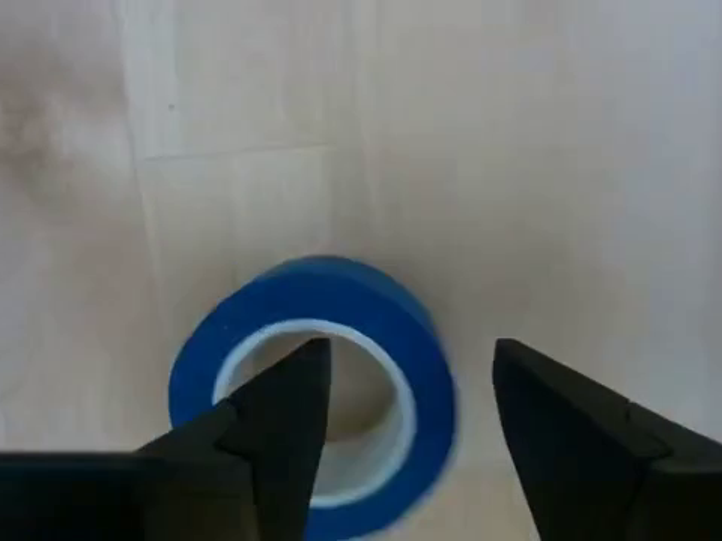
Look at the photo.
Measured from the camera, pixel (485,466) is 13.4 centimetres away.
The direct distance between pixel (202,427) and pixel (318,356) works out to 3.2 centimetres.
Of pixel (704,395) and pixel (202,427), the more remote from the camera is pixel (704,395).
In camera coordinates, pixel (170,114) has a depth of 12.0 centimetres.
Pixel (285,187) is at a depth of 12.3 centimetres.
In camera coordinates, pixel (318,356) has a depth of 9.3 centimetres.
